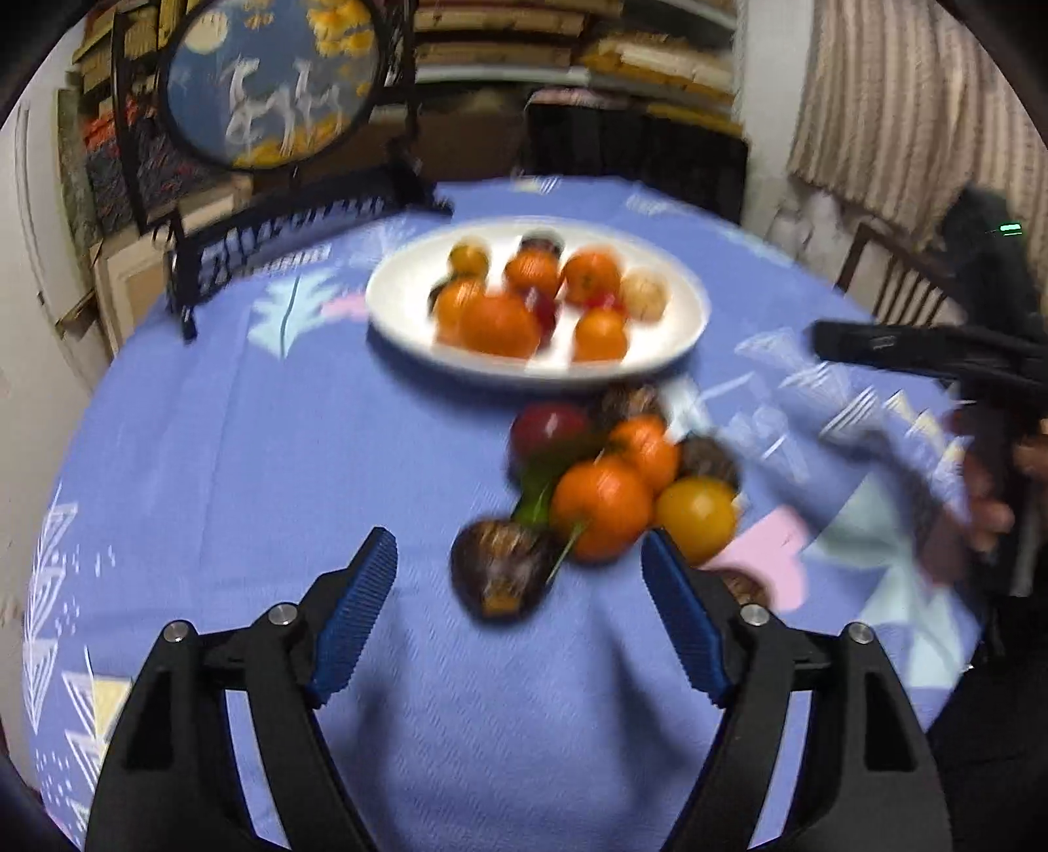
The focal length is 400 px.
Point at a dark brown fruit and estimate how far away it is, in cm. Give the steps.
Pixel: (504, 560)
Edges: (450, 554), (547, 586)
Size in the image = sqrt((547 - 450)^2 + (586 - 554)^2) = 102 px
Real size ≈ 3.9 cm
Distance = focal length * real size / size in the image = 400 * 3.9 / 102 = 15.3 cm
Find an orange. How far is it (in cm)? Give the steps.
Pixel: (602, 495)
Edges: (571, 468), (629, 546)
Size in the image = sqrt((629 - 571)^2 + (546 - 468)^2) = 97 px
Real size ≈ 3.9 cm
Distance = focal length * real size / size in the image = 400 * 3.9 / 97 = 16.1 cm
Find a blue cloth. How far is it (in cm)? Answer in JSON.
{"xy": [230, 468], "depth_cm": 19.2}
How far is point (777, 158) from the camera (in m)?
1.115
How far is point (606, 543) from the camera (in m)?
0.148
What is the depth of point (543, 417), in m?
0.177
